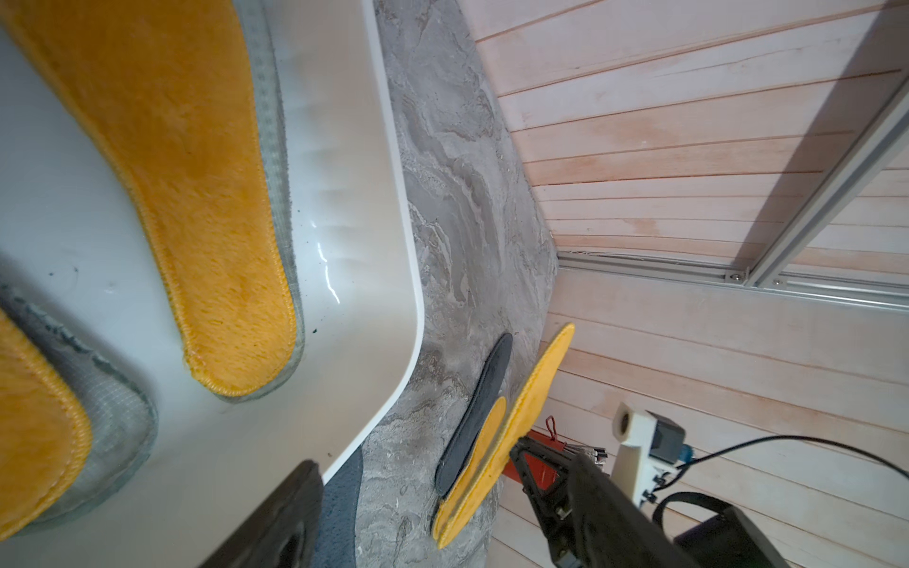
fingers to the insole at (143, 66) how far

6.9 inches

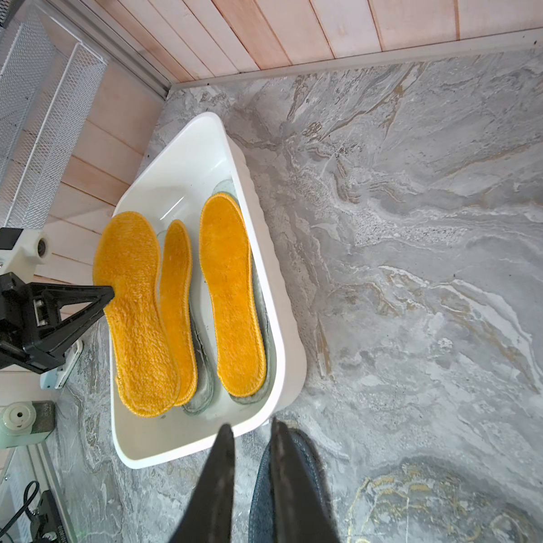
fingers to the yellow insole at (225, 250) how far

11.1 inches

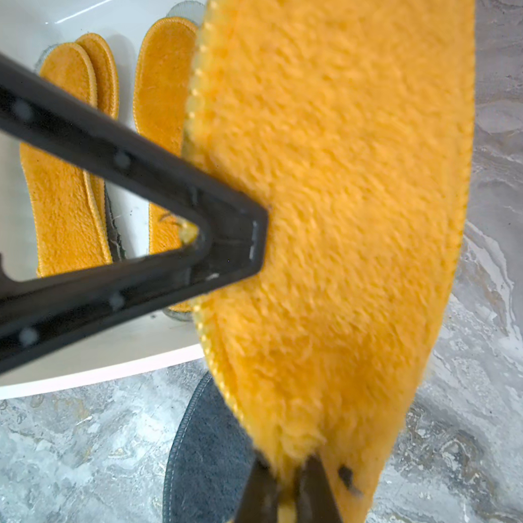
fingers to the yellow insole at (330, 104) how far

3.3 inches

